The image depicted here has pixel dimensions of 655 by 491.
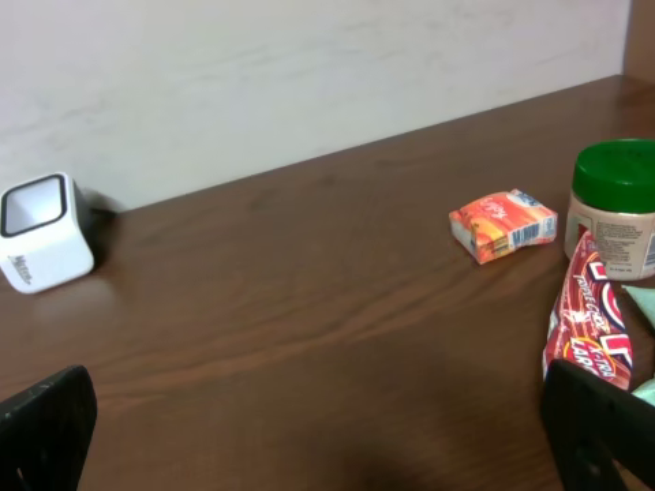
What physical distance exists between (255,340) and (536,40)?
542 millimetres

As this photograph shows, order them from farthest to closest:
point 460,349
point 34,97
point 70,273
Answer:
point 34,97 > point 70,273 > point 460,349

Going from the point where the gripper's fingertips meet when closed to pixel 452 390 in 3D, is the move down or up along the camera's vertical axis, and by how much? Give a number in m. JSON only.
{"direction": "down", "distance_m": 0.056}

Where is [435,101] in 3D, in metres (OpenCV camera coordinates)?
(0.147, -0.196, 0.605)

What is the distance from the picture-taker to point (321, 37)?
20.91 inches

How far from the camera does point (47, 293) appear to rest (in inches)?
18.04

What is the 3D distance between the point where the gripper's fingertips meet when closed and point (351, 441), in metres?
0.187

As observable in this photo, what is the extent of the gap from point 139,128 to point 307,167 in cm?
21.7

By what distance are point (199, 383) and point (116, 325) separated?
0.407 ft

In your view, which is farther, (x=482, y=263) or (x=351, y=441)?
(x=482, y=263)

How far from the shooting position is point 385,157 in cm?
57.2

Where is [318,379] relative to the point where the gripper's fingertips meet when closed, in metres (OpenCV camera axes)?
(-0.003, 0.057, 0.208)

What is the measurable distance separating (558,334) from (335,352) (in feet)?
0.478

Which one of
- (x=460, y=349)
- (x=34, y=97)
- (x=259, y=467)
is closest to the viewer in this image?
(x=259, y=467)

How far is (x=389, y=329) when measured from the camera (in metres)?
0.329

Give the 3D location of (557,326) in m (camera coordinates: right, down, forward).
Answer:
(0.143, 0.050, 0.278)

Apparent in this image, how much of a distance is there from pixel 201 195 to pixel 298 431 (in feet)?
1.286

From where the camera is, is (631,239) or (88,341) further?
(88,341)

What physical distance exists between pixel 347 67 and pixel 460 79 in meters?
0.159

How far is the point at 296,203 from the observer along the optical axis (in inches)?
20.28

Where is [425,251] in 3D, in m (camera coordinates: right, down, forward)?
(0.086, 0.005, 0.396)

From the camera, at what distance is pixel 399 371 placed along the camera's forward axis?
0.298 metres

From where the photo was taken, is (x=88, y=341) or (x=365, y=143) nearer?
(x=88, y=341)

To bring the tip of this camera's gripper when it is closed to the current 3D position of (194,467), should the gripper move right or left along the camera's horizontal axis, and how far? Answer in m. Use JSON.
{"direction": "left", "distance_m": 0.077}

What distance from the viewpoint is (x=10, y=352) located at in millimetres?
388

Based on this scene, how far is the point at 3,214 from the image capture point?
46.1cm

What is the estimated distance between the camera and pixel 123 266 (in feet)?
1.547
